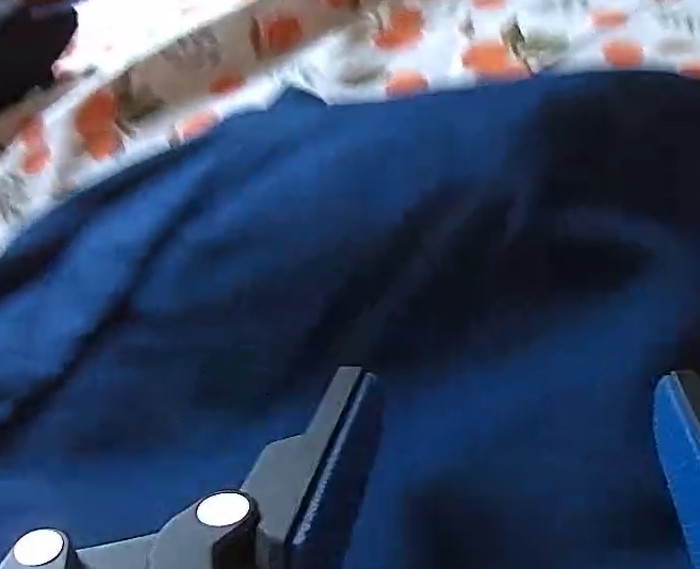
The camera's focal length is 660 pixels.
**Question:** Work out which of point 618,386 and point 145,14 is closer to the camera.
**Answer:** point 618,386

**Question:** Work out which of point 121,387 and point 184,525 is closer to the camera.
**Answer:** point 184,525

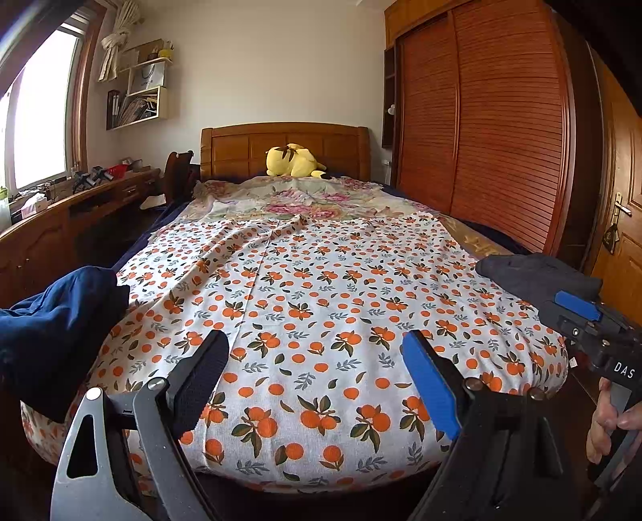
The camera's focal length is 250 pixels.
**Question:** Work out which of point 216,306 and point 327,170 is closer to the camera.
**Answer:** point 216,306

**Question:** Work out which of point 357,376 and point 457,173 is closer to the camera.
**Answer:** point 357,376

